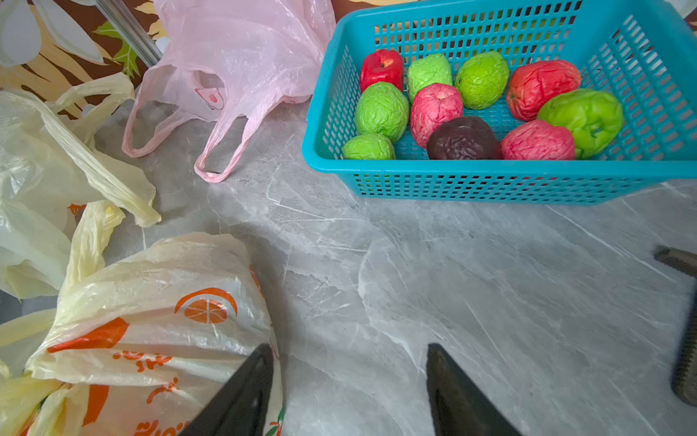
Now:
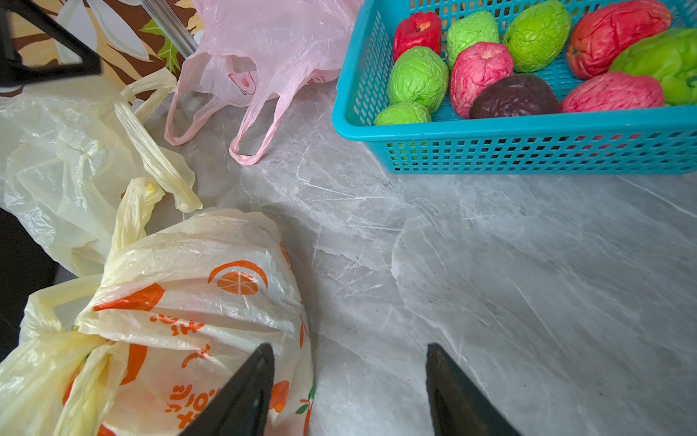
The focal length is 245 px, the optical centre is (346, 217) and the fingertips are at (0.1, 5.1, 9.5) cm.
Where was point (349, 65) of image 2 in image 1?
[318, 97]
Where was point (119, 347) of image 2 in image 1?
[79, 389]
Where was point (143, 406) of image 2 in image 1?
out of view
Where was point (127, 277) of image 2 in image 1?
[87, 313]
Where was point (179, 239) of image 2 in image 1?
[144, 269]
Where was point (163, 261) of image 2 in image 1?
[127, 293]
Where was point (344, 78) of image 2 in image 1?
[314, 109]
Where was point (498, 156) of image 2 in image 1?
[450, 187]
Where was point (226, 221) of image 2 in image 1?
[194, 247]
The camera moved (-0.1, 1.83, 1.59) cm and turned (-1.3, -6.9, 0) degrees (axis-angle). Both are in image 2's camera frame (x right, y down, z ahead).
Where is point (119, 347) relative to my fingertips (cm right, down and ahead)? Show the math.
In image 1: (79, 389)
Lens distortion: small
Corrected for the turn = (79, 389) rotated by (1.3, 6.9, 0) degrees = (139, 363)
Parallax in x = 139 − 119 = 20 px
Pixels from centre = 139 − 346 = -207 px
Depth = (focal length × move right − pixels from centre × move ahead) ÷ parallax = (245 × (-0.1) − (-207) × 1.59) ÷ 20 = (-24.5 − (-329.13)) ÷ 20 = 304.63 ÷ 20 = 15.2 cm
Right of the camera ≈ -14.1 cm
Down from the camera ≈ 7.5 cm
Offset = (right, down, depth) − fingertips = (-14.1, 7.5, 15.2) − (0.1, 5.1, 9.5) = (-14.2, 2.4, 5.7) cm
Would closing now pinch that exact spot? no
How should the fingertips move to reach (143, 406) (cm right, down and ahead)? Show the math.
In image 1: out of view, so can't triangulate
Depth ≈ 15.5 cm
Right of the camera ≈ -12.9 cm
Down from the camera ≈ 11.2 cm
Offset = (right, down, depth) − fingertips = (-12.9, 11.2, 15.5) − (0.1, 5.1, 9.5) = (-13.0, 6.1, 6.0) cm
Would closing now pinch that exact spot? no
